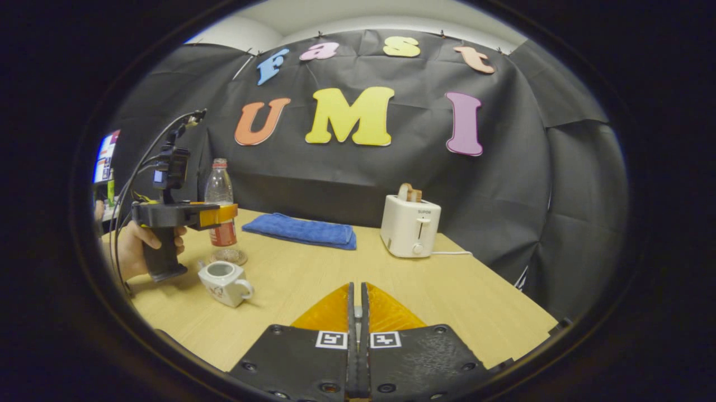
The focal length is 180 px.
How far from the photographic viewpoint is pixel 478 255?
601 mm

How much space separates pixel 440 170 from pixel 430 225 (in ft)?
1.016

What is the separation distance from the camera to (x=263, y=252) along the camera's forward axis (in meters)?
0.388

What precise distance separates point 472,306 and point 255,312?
1.167 feet

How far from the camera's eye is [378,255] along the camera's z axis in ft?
1.522

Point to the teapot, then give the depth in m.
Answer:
(224, 283), 0.158 m

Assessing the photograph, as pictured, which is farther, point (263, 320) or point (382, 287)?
point (382, 287)

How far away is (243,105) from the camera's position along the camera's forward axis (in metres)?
0.744

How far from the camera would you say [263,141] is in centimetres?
73.7

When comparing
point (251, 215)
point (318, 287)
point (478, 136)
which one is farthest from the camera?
point (251, 215)

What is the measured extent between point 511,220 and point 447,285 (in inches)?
19.74

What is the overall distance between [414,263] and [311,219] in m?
0.483

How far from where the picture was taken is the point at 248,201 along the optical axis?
77.5cm

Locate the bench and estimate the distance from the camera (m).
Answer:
(313, 279), 0.312 m

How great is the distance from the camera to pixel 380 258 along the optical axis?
1.462 feet

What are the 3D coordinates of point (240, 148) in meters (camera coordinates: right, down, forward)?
(-0.631, -0.338, 0.756)

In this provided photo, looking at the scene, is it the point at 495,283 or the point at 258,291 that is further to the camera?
the point at 495,283

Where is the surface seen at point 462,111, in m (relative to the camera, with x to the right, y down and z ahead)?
(0.415, -0.425, 0.535)

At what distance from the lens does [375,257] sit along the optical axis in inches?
17.73
